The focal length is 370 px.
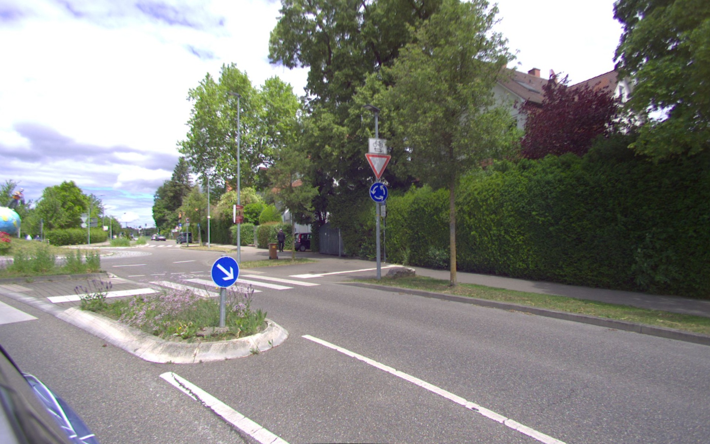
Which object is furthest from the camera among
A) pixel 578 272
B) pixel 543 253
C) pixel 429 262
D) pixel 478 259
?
pixel 429 262

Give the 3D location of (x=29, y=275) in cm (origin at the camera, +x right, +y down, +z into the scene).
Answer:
(-957, 158, 1102)

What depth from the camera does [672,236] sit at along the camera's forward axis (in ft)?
28.1

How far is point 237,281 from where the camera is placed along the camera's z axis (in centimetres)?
1177

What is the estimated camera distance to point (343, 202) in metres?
21.1

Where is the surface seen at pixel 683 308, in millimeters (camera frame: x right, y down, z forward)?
(6644, 1693, 7341)

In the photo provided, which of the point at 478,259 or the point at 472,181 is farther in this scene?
the point at 472,181

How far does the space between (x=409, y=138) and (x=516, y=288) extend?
16.5 feet

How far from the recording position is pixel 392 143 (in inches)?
413

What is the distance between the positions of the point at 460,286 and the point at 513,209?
3.94 meters

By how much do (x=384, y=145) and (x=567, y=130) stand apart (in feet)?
26.2

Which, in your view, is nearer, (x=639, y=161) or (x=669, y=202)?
(x=669, y=202)

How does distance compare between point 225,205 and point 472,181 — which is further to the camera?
point 225,205

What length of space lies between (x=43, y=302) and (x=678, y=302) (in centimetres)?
1332

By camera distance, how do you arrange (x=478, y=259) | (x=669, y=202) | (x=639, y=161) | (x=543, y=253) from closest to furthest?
(x=669, y=202) → (x=639, y=161) → (x=543, y=253) → (x=478, y=259)

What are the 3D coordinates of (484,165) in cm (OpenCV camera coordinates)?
(348, -137, 952)

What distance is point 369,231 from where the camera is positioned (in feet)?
64.0

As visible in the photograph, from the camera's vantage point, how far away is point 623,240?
942 centimetres

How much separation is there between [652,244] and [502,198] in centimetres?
437

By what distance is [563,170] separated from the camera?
1116 cm

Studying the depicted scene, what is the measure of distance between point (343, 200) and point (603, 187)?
13.3 m

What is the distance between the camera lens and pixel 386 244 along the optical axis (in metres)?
18.3

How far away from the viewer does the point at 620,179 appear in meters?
9.56
